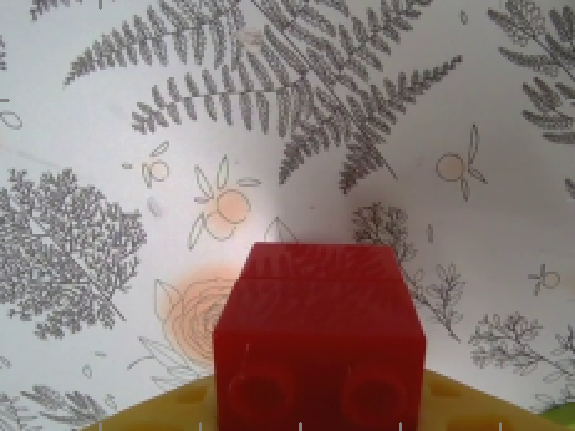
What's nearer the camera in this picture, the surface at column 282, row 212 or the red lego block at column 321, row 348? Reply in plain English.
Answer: Between the surface at column 282, row 212 and the red lego block at column 321, row 348, the one more in the foreground is the red lego block at column 321, row 348.
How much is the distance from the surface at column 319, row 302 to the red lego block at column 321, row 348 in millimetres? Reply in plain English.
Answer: The surface at column 319, row 302 and the red lego block at column 321, row 348 sit about 11 millimeters from each other.
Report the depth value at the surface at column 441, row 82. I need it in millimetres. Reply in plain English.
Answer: The range from the camera to the surface at column 441, row 82 is 122 millimeters.
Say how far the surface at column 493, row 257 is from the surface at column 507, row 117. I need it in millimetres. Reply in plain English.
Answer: The real-world distance between the surface at column 493, row 257 and the surface at column 507, row 117 is approximately 44 millimeters.
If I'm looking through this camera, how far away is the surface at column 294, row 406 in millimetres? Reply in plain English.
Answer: The distance between the lens and the surface at column 294, row 406 is 76 millimeters.
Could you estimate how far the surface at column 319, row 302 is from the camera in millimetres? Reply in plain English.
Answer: The estimated depth of the surface at column 319, row 302 from the camera is 82 millimeters.
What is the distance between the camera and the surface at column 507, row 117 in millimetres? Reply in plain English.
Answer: In camera coordinates, the surface at column 507, row 117 has a depth of 124 millimeters.
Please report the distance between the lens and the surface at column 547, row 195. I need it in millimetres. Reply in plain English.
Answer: The depth of the surface at column 547, row 195 is 130 millimeters.
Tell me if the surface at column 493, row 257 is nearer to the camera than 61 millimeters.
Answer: no
